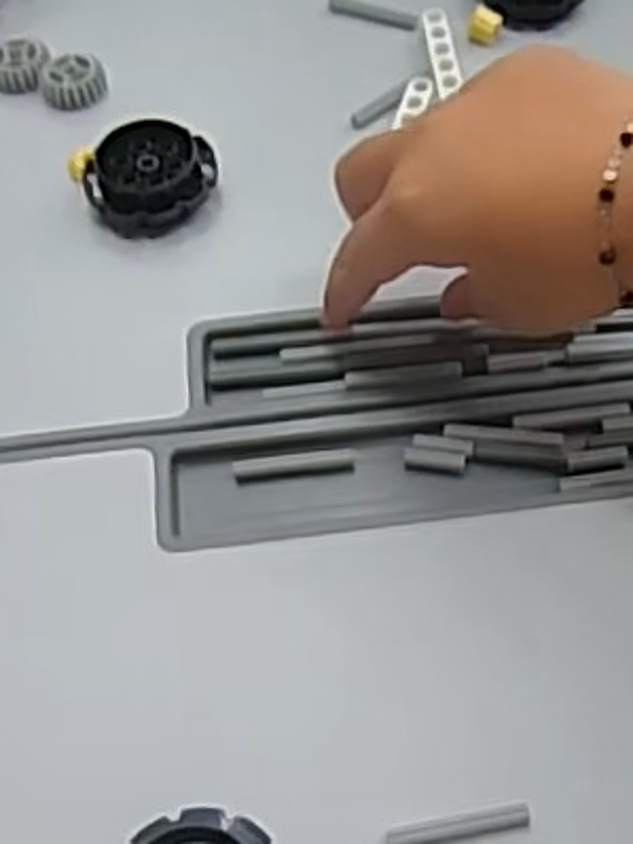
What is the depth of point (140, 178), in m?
0.436
